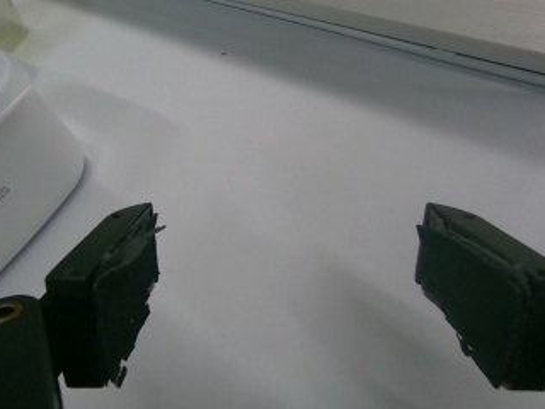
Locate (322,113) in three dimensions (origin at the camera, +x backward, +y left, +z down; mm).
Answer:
(-187, -25, -46)

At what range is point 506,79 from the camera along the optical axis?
0.178 meters

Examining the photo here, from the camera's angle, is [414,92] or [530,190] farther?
[414,92]

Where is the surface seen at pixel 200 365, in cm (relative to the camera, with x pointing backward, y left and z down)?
(-13.5, 2.7, 5.9)

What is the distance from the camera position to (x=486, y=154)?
0.523ft

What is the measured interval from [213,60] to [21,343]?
20.3 cm

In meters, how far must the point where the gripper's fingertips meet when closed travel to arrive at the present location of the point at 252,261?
0.045

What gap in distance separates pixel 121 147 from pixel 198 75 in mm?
64

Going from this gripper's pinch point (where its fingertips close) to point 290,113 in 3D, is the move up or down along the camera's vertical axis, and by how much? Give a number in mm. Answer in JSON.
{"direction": "up", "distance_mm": 53}

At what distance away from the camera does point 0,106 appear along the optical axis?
0.138 meters

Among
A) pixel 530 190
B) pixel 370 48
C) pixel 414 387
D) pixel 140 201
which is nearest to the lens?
pixel 414 387

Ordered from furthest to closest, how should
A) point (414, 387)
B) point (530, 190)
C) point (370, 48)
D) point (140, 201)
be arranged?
1. point (370, 48)
2. point (140, 201)
3. point (530, 190)
4. point (414, 387)

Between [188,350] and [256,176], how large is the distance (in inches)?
3.19

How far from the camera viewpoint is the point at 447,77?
0.185 meters

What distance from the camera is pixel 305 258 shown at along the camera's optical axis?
14.9cm

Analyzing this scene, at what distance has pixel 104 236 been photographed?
79 mm

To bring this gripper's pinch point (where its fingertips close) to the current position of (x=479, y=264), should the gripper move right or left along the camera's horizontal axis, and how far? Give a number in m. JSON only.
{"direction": "right", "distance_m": 0.037}

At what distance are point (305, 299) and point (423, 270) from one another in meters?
0.056

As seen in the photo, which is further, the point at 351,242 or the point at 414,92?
the point at 414,92

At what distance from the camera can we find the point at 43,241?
0.176 meters

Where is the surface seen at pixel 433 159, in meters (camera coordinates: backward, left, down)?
(-0.163, -0.069, -0.019)

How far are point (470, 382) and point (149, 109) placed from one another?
0.649ft

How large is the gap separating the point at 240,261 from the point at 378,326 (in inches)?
2.28

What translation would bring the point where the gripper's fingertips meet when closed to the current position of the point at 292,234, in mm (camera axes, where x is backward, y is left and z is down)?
(-43, -5, 6)

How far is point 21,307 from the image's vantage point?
0.208 feet

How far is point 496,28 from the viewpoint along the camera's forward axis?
174mm

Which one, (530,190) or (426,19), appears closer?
(530,190)
